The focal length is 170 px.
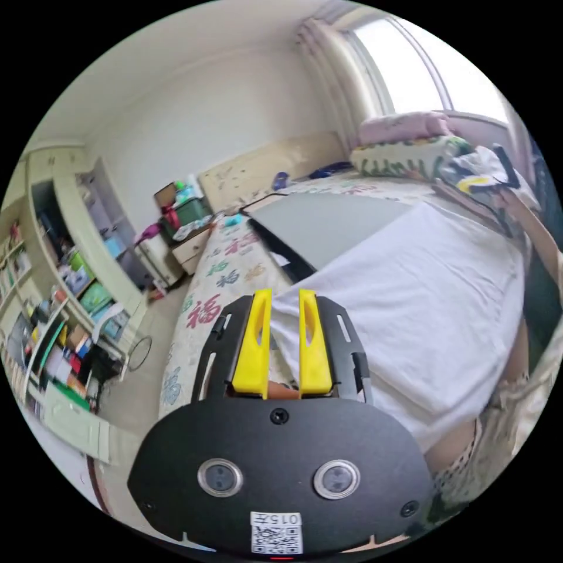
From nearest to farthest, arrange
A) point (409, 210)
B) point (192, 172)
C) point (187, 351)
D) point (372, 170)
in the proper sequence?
point (187, 351), point (409, 210), point (372, 170), point (192, 172)

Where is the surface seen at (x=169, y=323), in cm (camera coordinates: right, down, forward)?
(-212.0, 67.2, 262.8)

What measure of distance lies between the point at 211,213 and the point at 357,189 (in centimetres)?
341.4

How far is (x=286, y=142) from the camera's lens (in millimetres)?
3246

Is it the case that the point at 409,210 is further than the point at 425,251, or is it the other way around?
the point at 409,210

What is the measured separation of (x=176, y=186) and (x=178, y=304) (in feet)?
9.282

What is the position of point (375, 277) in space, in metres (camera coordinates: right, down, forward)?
(0.321, -0.036, 0.521)

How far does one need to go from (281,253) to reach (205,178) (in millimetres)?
3873

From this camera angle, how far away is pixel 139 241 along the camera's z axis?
9.321 feet

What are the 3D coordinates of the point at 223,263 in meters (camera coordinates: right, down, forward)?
(-0.452, -0.182, 1.206)

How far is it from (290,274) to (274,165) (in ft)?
13.237

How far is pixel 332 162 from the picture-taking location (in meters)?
3.645

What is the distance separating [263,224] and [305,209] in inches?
17.05

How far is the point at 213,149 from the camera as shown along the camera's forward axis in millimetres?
2987

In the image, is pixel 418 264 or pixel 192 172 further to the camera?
pixel 192 172

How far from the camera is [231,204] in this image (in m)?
3.249

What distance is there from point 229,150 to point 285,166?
1478mm

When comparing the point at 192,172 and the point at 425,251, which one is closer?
the point at 425,251

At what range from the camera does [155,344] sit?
2327 mm

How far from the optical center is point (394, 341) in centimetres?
34.1

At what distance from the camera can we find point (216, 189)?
3.413 m

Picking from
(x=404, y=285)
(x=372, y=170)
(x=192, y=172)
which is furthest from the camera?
(x=192, y=172)

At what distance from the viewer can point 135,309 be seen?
3098mm
